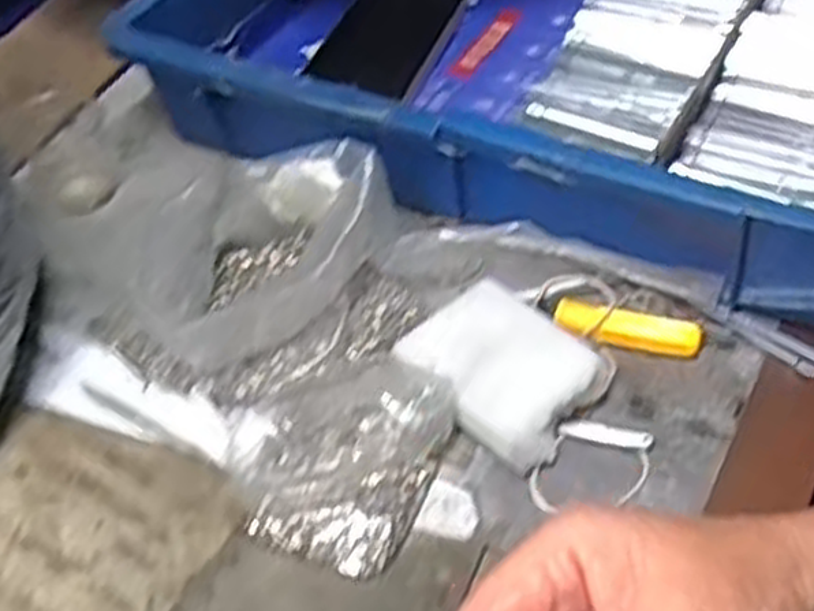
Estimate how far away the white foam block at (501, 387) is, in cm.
45.4
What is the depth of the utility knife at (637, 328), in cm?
48.2
